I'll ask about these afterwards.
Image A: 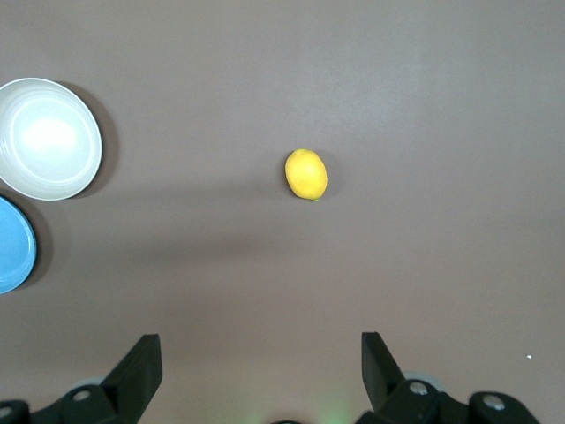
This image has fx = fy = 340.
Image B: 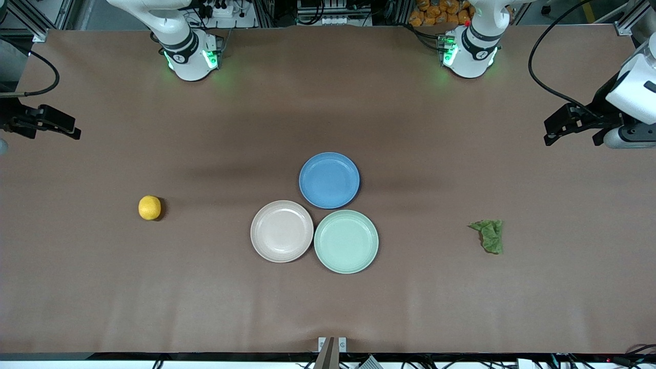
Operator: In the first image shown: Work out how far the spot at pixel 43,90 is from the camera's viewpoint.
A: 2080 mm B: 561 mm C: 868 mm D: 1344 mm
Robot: B
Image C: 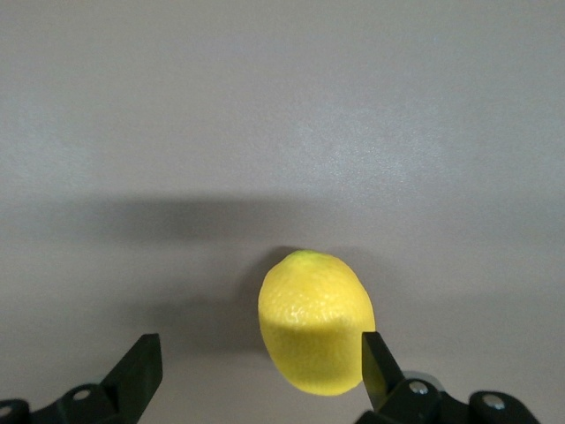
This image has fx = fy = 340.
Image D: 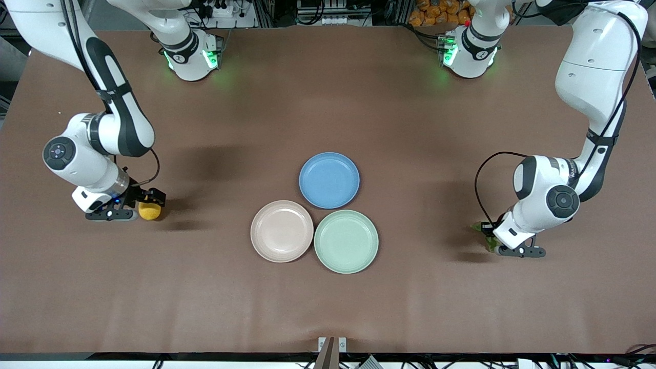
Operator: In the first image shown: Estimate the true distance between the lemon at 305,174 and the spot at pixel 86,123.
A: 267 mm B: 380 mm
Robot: B
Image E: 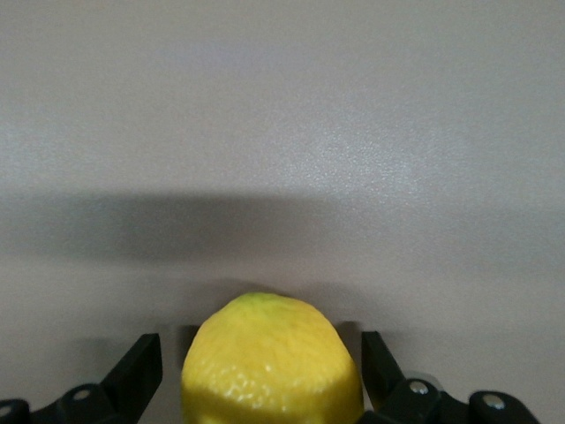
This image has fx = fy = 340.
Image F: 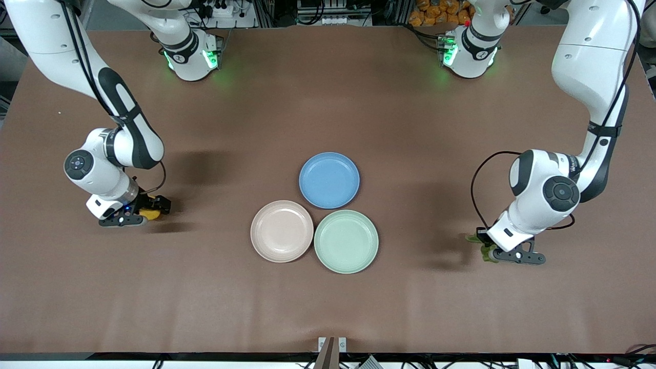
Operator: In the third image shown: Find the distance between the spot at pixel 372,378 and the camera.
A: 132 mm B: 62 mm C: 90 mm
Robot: A
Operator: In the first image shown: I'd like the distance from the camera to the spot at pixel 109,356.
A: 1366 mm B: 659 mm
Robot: B
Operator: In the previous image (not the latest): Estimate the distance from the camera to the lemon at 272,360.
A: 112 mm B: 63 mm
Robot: A
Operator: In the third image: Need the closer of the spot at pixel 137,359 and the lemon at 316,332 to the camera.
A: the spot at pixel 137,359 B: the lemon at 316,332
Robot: A
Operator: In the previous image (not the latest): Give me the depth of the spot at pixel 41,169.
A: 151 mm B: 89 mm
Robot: A
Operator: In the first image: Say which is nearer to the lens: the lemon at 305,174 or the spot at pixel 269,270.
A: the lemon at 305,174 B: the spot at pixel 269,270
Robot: A
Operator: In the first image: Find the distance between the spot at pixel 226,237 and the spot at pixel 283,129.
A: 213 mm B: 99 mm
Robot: A
